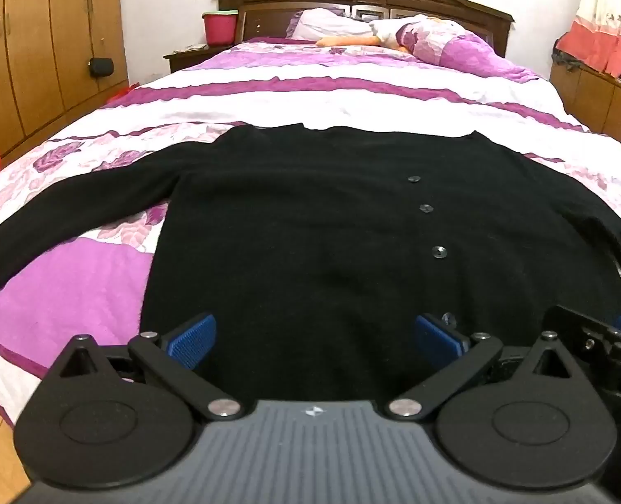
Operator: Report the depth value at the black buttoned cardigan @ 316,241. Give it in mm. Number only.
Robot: 228
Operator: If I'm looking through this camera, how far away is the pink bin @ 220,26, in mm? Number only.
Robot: 1577
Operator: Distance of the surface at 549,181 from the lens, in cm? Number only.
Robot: 31.6
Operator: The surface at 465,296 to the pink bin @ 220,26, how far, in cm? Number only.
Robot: 218.8
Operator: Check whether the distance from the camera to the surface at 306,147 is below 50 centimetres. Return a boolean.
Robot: true
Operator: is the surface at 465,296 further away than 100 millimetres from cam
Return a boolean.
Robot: true
